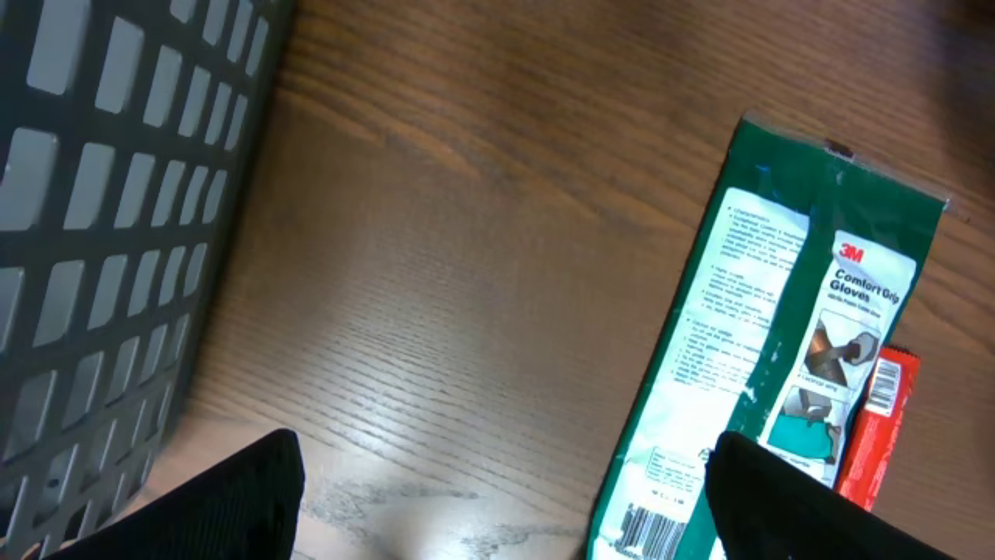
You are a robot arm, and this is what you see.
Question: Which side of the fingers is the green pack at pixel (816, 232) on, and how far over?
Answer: 18.3 cm to the right

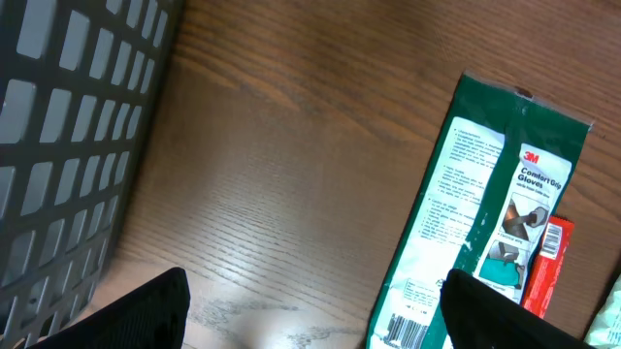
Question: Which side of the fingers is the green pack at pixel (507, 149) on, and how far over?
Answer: 18.1 cm to the right

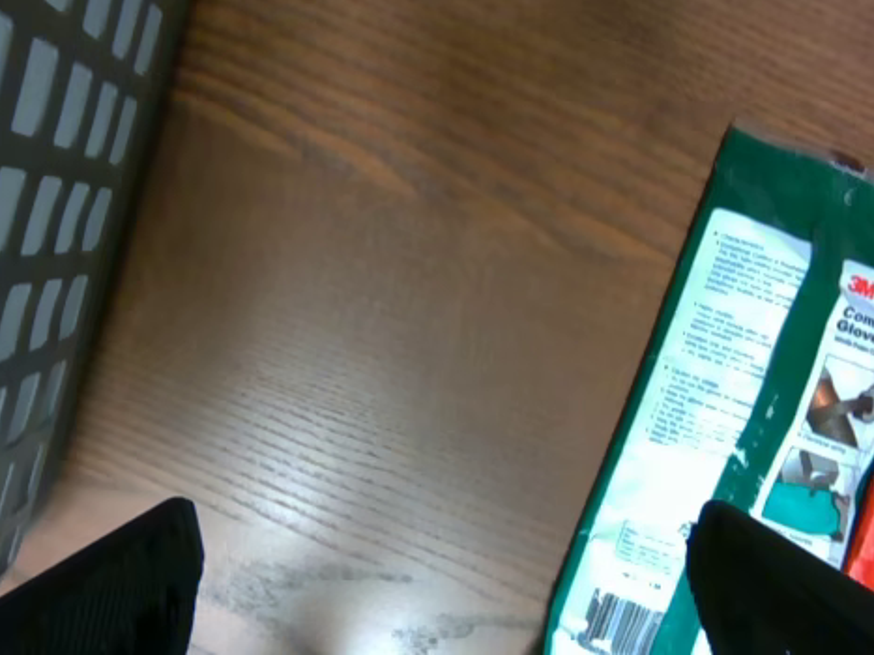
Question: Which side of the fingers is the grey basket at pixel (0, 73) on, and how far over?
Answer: 11.0 cm to the left

